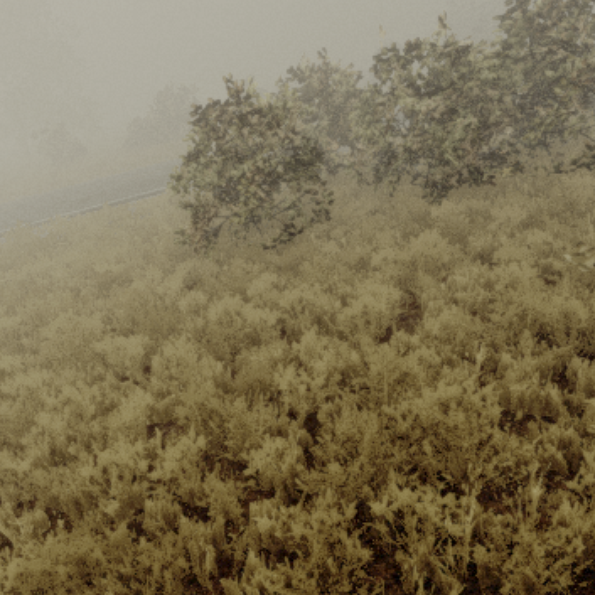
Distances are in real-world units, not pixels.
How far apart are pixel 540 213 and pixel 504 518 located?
6185mm

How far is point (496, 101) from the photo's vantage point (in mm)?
10011

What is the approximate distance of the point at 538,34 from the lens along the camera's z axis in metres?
9.88

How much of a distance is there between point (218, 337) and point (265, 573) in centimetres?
337

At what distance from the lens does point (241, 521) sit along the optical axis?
4242 millimetres

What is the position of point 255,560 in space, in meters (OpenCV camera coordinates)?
(-0.29, 1.73, 3.54)

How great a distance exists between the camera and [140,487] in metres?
4.43

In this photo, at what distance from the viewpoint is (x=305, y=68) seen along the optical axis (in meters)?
13.0

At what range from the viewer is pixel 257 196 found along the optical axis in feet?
30.3

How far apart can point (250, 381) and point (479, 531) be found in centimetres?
264

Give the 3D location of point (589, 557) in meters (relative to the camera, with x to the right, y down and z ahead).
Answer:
(1.77, 1.61, 3.62)

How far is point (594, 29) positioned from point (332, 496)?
32.4 feet

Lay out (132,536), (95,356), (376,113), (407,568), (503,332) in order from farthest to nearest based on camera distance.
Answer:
(376,113)
(95,356)
(503,332)
(132,536)
(407,568)

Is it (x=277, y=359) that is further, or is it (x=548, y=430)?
(x=277, y=359)

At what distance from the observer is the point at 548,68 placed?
10.8 m

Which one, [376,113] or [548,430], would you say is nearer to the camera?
[548,430]

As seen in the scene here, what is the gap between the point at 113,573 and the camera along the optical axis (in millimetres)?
3583

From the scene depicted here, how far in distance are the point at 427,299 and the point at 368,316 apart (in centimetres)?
110

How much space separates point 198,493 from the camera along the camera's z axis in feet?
14.7

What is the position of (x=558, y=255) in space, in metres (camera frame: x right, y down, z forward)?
(3.21, -0.53, 7.30)

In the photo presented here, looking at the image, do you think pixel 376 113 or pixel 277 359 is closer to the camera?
pixel 277 359

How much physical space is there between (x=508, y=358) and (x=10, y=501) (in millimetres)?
4926

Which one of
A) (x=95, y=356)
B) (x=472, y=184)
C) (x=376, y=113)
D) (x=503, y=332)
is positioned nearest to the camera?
(x=503, y=332)
